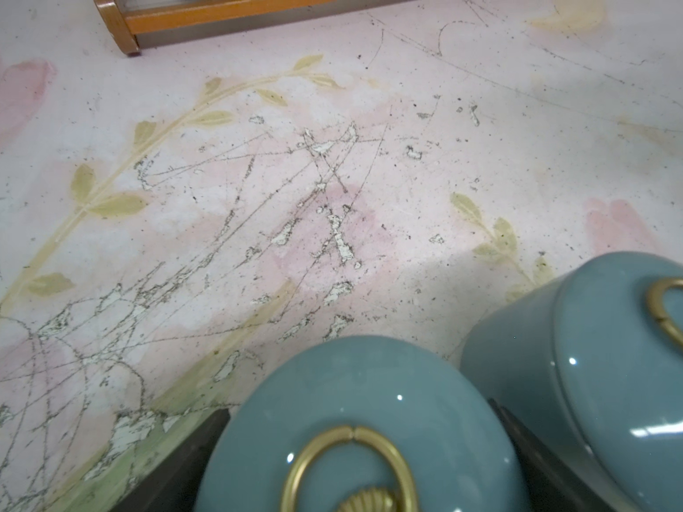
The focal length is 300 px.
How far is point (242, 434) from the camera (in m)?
0.063
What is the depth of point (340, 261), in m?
0.171
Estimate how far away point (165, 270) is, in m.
0.159
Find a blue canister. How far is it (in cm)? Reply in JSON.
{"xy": [363, 433], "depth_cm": 5.8}
